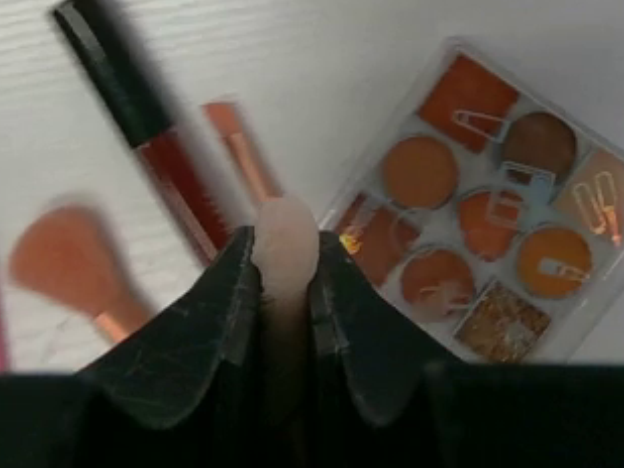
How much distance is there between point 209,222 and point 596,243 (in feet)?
0.316

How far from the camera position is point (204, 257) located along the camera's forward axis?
20.1 cm

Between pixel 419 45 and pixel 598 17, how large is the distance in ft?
0.144

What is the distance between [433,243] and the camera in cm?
20.2

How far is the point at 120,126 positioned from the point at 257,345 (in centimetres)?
9.2

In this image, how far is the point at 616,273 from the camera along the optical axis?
20.6cm

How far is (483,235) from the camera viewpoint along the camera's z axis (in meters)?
0.200

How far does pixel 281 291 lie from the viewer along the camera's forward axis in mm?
129

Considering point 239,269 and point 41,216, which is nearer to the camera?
point 239,269

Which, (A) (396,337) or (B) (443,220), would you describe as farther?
(B) (443,220)

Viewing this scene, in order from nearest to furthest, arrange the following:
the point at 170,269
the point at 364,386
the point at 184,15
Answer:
the point at 364,386 < the point at 184,15 < the point at 170,269

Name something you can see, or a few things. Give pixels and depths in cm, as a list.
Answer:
- small brush [73,259]: 20.1 cm
- pale-pink stick [287,235]: 14.2 cm
- palette [511,206]: 19.8 cm

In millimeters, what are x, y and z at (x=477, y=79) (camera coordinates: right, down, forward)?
(40, -37, 191)

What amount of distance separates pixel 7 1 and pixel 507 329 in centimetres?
15.0

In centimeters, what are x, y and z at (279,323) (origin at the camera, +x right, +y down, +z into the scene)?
(-0.5, 1.4, 12.6)

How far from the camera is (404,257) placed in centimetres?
20.4

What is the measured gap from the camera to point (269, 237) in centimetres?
14.1

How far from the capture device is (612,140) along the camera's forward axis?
198 mm
